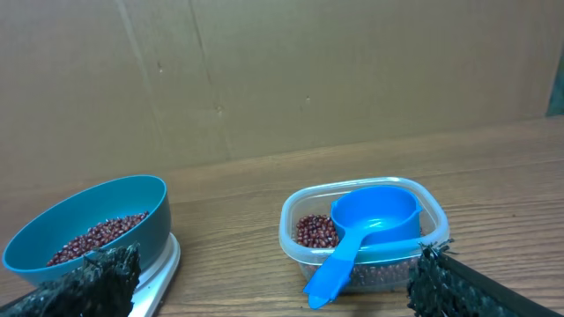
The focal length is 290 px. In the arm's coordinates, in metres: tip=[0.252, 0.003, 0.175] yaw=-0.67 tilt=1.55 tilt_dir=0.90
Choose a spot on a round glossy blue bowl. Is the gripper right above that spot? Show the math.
Round glossy blue bowl: at (132, 195)
Where the gripper would land: below the picture
Error right in the picture ≈ -0.232 m
Error up in the picture ≈ 0.267 m
Picture right, in the arm's axes = (cos(yaw), sin(yaw)) = (cos(-0.67), sin(-0.67)) = (0.784, -0.621)
Picture up, in the arm's axes = (-sin(yaw), cos(yaw)) = (0.621, 0.784)
Move = error right × picture right + error up × picture up = -0.232 × (0.784, -0.621) + 0.267 × (0.621, 0.784) = (-0.016, 0.353) m
Target = tip + move = (0.252, 0.003) + (-0.016, 0.353) = (0.236, 0.356) m
Length of the move = √((-0.016)² + 0.353²) = 0.353 m
Lined up (within 0.02 m)? 0.353 ≥ 0.02, so no
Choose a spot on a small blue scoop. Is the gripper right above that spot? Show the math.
Small blue scoop: at (374, 214)
Where the gripper would land: below the picture
Error right in the picture ≈ 0.086 m
Error up in the picture ≈ 0.204 m
Picture right, in the arm's axes = (cos(yaw), sin(yaw)) = (cos(-0.67), sin(-0.67)) = (0.784, -0.621)
Picture up, in the arm's axes = (-sin(yaw), cos(yaw)) = (0.621, 0.784)
Move = error right × picture right + error up × picture up = 0.086 × (0.784, -0.621) + 0.204 × (0.621, 0.784) = (0.194, 0.107) m
Target = tip + move = (0.252, 0.003) + (0.194, 0.107) = (0.446, 0.110) m
Length of the move = √(0.194² + 0.107²) = 0.222 m
Lined up (within 0.02 m)? 0.222 ≥ 0.02, so no
